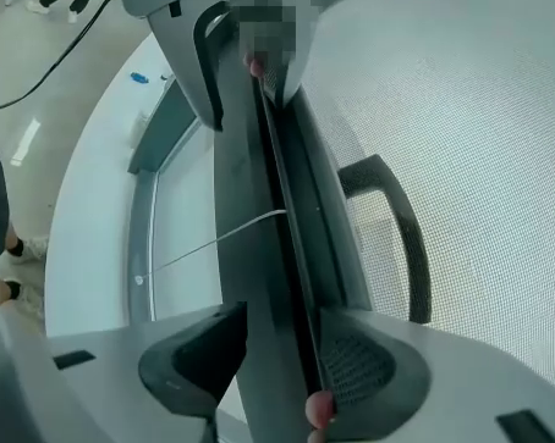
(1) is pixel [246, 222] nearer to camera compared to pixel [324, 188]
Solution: No
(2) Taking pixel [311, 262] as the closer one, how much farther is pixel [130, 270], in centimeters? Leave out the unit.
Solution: 43.3
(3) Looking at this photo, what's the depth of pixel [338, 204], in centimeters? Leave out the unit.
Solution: 11.5
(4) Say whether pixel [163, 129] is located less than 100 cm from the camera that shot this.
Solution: Yes
